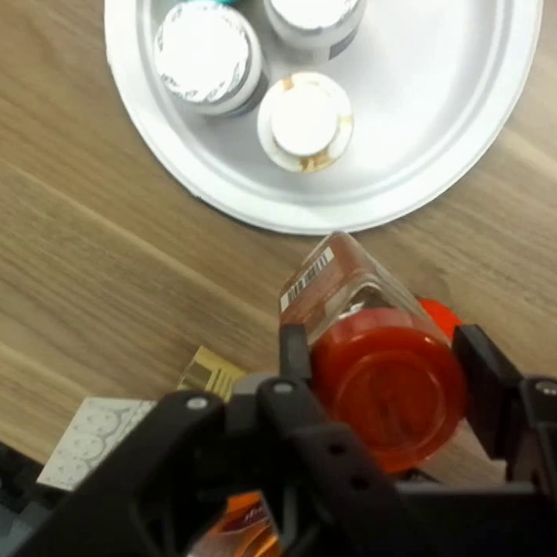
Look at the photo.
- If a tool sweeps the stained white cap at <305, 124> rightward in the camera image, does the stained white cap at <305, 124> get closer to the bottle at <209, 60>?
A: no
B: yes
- A
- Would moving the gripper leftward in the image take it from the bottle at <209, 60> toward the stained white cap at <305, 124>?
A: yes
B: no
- B
